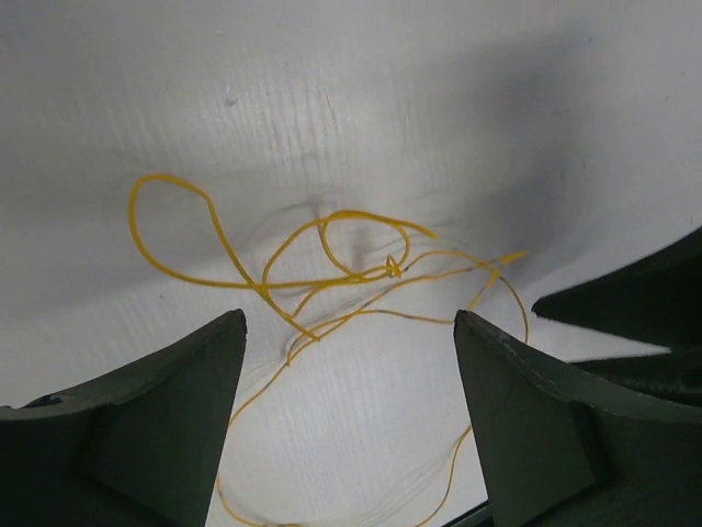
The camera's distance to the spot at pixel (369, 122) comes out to 18.1 cm.
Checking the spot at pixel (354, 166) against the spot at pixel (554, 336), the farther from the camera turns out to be the spot at pixel (554, 336).
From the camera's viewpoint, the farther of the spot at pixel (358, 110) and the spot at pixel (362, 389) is the spot at pixel (362, 389).
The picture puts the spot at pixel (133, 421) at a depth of 7.5 cm.
